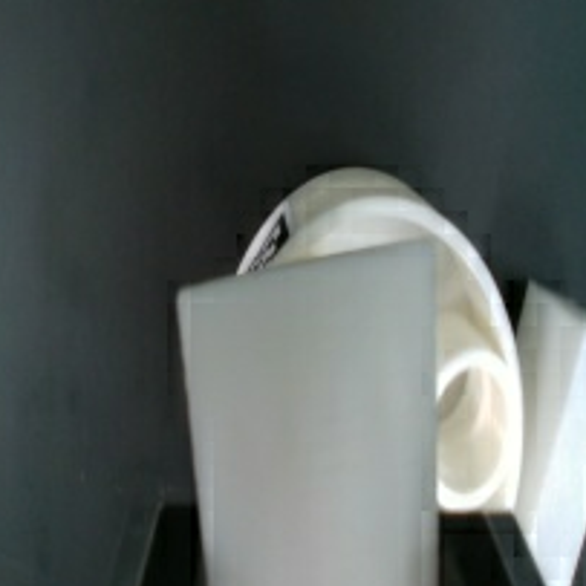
the surface at (405, 365) distance from lens: 0.080 m
the surface at (226, 469) distance from viewpoint: 0.079 m
line length the surface at (44, 281) to the surface at (405, 365): 0.126 m
depth reading for the surface at (44, 281): 0.152 m
real distance the surface at (313, 486) to the surface at (500, 33): 0.128 m
